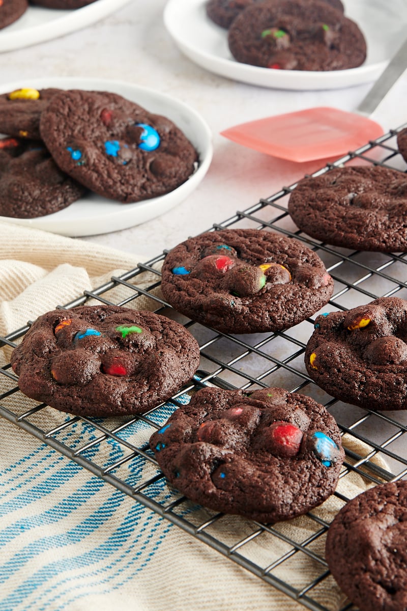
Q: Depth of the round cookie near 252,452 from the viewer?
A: 46.0 cm
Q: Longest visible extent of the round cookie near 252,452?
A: 7.4 cm
